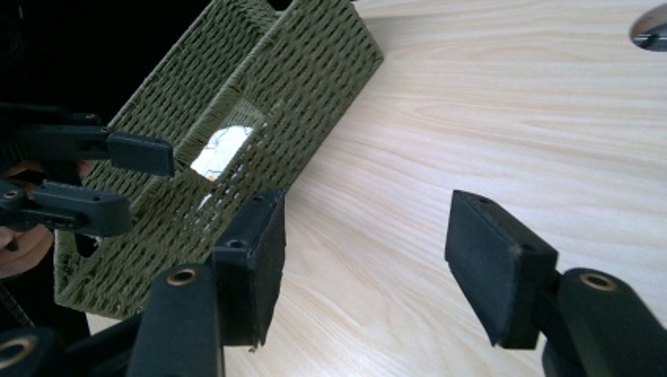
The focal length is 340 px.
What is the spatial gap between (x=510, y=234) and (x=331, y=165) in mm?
289

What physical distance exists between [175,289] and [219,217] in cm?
28.3

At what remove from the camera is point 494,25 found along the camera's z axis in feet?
1.074

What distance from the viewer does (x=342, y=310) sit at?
0.868ft

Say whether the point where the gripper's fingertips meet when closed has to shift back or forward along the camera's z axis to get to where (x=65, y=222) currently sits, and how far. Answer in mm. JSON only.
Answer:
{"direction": "forward", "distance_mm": 54}

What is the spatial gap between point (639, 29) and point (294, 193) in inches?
12.38

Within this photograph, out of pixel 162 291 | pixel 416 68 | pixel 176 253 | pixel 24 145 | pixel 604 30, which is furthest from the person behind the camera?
pixel 416 68

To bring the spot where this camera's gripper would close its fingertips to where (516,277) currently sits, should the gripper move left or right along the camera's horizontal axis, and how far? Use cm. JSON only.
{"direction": "right", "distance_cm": 2.8}

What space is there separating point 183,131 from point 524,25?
18.40 inches

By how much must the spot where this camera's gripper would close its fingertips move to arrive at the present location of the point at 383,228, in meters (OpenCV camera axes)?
(0.032, 0.027, 0.169)

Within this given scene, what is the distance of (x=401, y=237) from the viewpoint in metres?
0.268

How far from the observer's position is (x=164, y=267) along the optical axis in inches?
12.35

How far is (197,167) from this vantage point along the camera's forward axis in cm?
47.2

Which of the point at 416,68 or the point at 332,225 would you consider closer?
the point at 332,225

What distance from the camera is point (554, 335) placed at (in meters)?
0.064

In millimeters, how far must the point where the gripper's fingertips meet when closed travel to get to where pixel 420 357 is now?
153

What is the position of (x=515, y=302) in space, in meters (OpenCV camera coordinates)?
(0.038, 0.024, 0.070)

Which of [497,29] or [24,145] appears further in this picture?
[497,29]

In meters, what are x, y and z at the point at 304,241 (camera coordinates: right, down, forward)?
(-0.027, 0.050, 0.323)

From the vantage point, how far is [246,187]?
1.126 ft

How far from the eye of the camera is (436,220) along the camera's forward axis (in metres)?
0.258

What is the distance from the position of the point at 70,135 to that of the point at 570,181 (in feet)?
1.045

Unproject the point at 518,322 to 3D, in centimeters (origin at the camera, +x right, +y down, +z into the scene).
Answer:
(3.9, 2.8, 7.1)

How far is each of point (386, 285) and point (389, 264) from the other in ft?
0.052

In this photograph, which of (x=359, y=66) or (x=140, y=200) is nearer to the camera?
(x=140, y=200)

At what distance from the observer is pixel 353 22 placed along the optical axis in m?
0.360

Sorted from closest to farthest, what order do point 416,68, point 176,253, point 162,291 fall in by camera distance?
point 162,291, point 176,253, point 416,68
